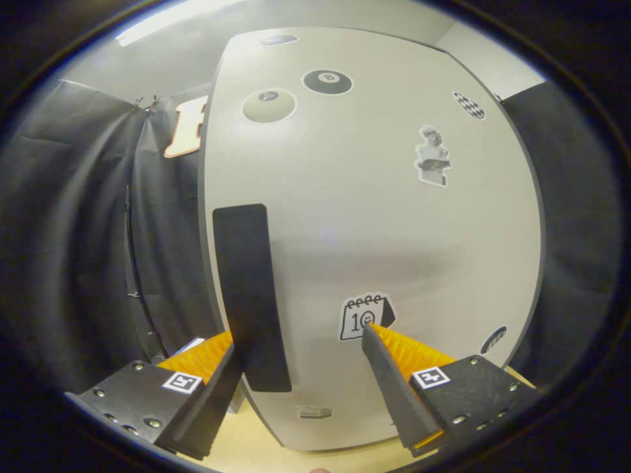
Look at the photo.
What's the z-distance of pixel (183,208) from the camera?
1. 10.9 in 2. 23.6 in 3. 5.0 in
2
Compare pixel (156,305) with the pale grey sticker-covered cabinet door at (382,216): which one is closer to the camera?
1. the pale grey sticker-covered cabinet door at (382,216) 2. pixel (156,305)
1
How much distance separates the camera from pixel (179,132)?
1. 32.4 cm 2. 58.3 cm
2
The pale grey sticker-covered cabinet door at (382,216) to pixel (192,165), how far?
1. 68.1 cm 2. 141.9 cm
1
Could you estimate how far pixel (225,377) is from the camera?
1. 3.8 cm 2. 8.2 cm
2
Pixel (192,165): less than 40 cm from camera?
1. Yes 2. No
2
